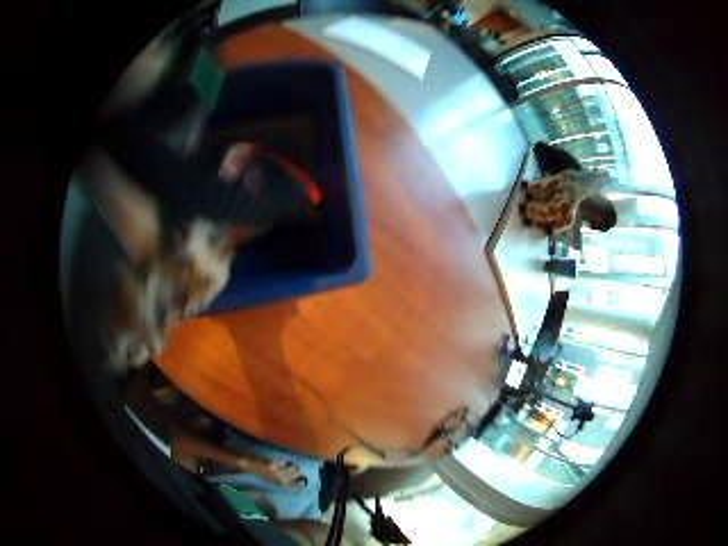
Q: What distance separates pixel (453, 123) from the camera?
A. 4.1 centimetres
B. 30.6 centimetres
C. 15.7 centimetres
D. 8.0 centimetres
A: B.
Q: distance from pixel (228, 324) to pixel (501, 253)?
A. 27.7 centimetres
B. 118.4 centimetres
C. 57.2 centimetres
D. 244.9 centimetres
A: C.
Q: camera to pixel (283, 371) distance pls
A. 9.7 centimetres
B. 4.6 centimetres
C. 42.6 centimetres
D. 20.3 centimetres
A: D.
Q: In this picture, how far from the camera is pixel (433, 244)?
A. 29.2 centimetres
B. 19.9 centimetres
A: A.
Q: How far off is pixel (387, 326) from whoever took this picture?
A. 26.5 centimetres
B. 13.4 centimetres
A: A.
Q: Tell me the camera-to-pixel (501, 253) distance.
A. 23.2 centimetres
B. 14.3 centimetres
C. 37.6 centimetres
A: C.
